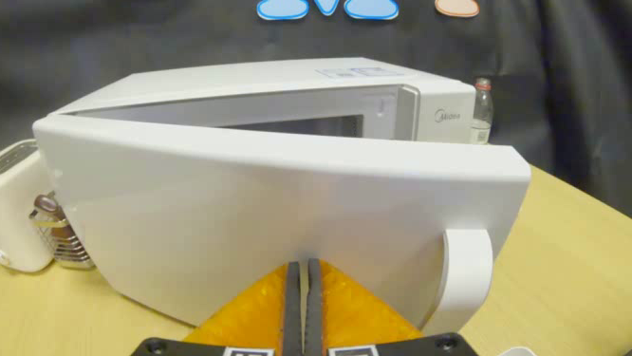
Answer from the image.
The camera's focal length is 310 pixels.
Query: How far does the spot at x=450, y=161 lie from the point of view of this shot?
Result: 13.1 cm.
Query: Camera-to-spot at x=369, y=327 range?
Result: 9.9 cm.
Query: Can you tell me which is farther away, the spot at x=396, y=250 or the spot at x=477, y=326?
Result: The spot at x=477, y=326.
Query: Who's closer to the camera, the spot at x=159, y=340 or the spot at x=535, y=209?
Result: The spot at x=159, y=340.
